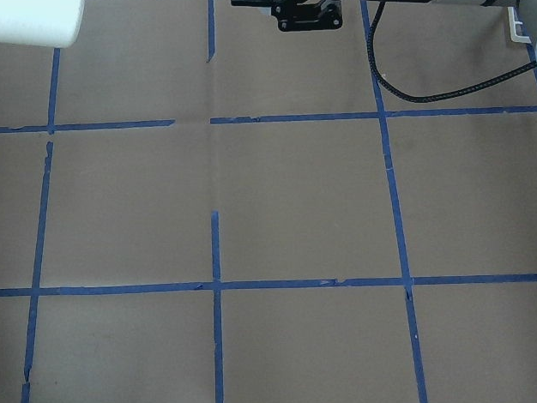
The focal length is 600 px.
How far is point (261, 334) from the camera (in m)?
0.759
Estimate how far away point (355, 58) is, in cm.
91.6
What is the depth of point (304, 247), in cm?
80.1
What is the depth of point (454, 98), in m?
0.863
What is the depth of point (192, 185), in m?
0.845
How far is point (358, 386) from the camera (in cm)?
72.7
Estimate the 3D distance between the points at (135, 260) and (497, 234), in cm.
48.2
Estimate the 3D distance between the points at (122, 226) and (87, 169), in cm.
10.2
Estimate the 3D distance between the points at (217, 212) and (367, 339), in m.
0.250
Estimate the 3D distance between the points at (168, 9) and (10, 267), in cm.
46.4
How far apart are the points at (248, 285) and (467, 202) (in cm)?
32.0
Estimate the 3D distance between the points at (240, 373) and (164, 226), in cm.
21.3
